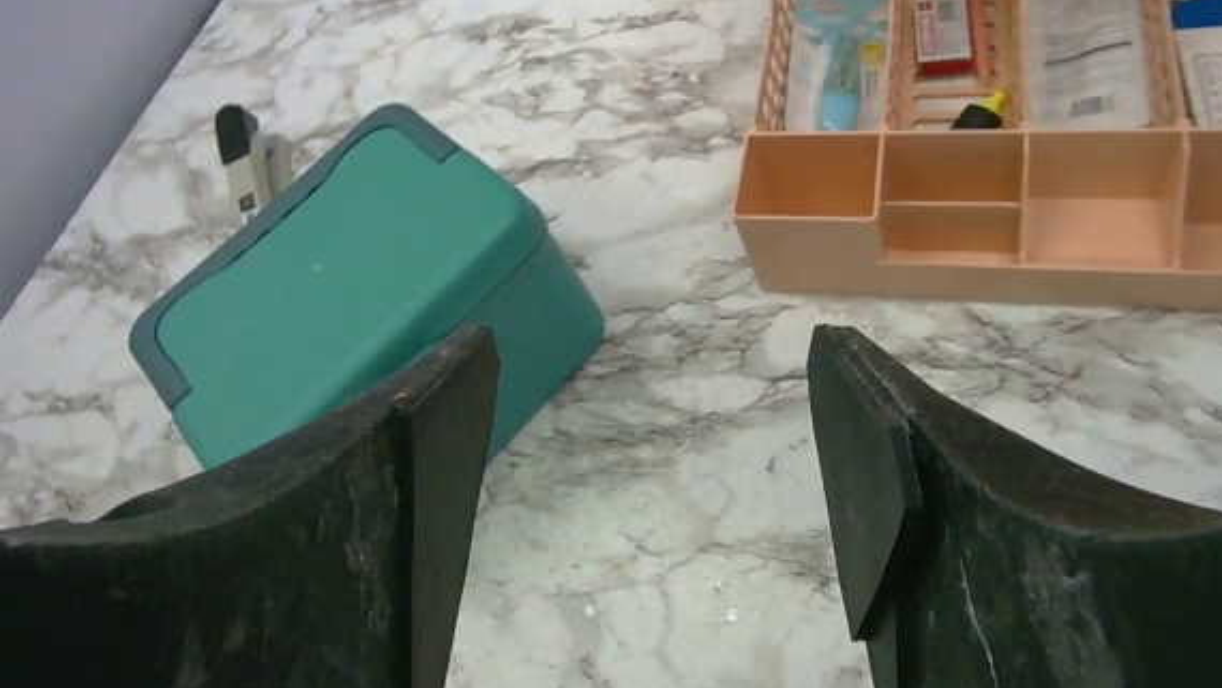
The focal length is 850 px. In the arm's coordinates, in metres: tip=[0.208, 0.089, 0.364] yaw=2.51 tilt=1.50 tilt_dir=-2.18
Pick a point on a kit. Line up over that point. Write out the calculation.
Kit: pixel (354, 277)
Going straight down, the gripper lands at: (845, 661)
Gap right in the image ≈ -0.223 m
Gap up in the image ≈ 0.173 m
Image right, in the arm's axes = (cos(yaw), sin(yaw)) = (cos(2.51), sin(2.51)) = (-0.807, 0.590)
Image up, in the arm's axes = (-sin(yaw), cos(yaw)) = (-0.590, -0.807)
Move = gap right × image right + gap up × image up = -0.223 × (-0.807, 0.590) + 0.173 × (-0.590, -0.807) = (0.078, -0.271) m
Goal = tip + move = (0.208, 0.089) + (0.078, -0.271) = (0.286, -0.182) m
Length of the move = √(0.078² + (-0.271)²) = 0.282 m
Already lined up (within 0.02 m)? 0.282 ≥ 0.02, so no
